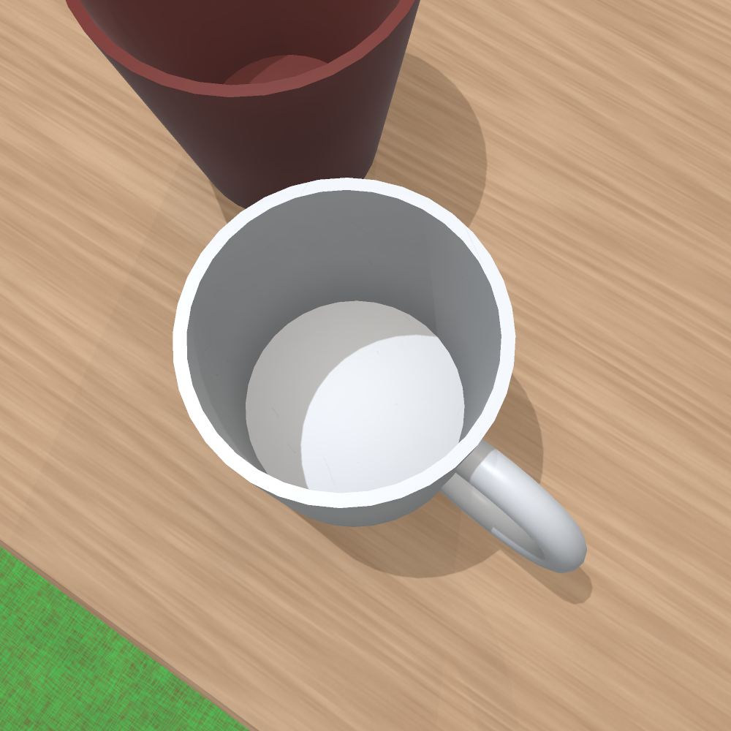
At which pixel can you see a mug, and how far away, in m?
(361, 363), 0.249 m

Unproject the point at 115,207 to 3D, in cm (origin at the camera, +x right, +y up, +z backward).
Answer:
(-8.4, 5.3, -26.8)

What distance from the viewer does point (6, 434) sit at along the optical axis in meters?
0.250

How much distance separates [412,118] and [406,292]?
7.5 cm

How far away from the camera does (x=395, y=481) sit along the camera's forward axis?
240 mm

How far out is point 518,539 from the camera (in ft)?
0.684

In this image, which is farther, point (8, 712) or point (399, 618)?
point (8, 712)

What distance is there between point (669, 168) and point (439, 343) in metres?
0.100

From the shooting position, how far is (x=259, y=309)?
22.4 cm

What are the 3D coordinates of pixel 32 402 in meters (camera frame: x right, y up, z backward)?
(-0.105, -0.012, -0.252)

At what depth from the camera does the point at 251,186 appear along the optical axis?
236 mm

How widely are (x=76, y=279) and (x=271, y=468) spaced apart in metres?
0.091

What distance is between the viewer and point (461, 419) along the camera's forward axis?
0.801 feet

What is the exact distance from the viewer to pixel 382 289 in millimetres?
240

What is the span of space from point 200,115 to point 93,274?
0.310ft

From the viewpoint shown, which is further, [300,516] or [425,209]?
[300,516]

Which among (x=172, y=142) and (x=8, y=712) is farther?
(x=8, y=712)

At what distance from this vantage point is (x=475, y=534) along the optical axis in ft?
0.787
